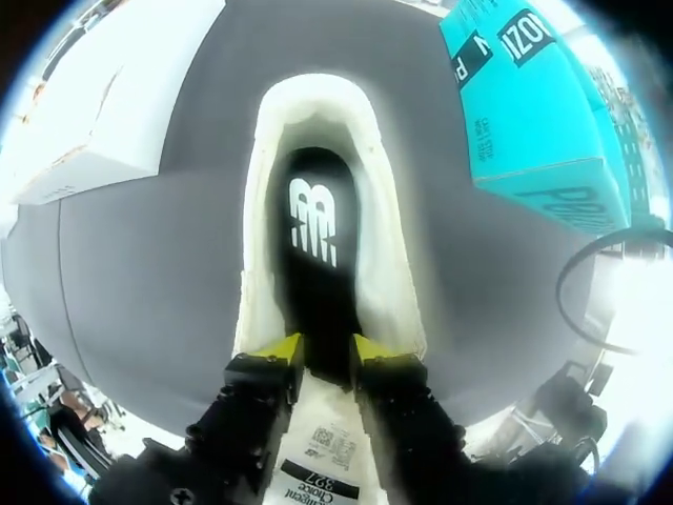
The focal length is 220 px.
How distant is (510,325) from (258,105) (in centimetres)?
40.3

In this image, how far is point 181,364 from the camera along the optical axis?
7.20 inches

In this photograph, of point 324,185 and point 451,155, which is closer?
point 324,185

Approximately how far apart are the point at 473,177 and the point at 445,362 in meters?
0.210

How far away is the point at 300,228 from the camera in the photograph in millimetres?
146

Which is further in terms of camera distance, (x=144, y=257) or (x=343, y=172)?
(x=144, y=257)

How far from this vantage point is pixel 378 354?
9.4 centimetres

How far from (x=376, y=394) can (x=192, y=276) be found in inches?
7.12

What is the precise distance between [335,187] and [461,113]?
0.633 feet

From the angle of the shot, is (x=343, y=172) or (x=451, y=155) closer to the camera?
(x=343, y=172)

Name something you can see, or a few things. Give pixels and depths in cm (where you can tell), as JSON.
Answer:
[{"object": "labelled tongue", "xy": [322, 463]}, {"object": "black insole", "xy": [314, 225], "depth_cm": 14.6}]

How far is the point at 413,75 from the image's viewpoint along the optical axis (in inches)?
6.87

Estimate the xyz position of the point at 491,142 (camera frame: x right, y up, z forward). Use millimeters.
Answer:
(154, 106, 150)

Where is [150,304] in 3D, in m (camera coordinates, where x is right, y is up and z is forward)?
(-0.188, -0.053, 0.173)

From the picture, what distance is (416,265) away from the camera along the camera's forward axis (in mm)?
196

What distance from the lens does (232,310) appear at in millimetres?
183

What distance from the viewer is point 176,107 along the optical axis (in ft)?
0.501

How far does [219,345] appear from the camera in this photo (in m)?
0.185
